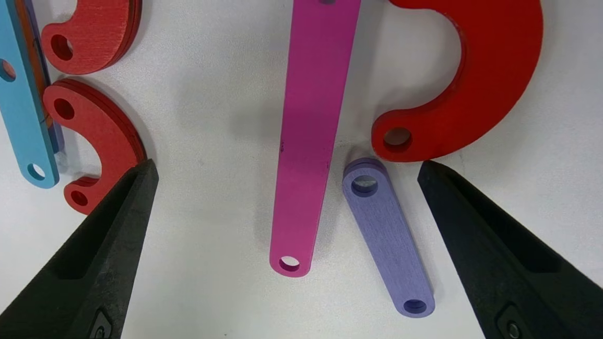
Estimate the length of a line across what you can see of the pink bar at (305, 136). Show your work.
Physical size ≈ 2.0 cm
Edges: (281, 134), (335, 139)
Size in the image = √((335 − 281)² + (139 − 134)²) = 54 px
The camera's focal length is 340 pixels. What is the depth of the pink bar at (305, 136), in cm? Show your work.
Depth = focal length × physical size / size in the image = 340 × 2.0 / 54 = 12.6 cm
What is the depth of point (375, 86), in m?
0.119
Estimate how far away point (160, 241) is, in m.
0.191
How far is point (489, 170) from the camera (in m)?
0.124
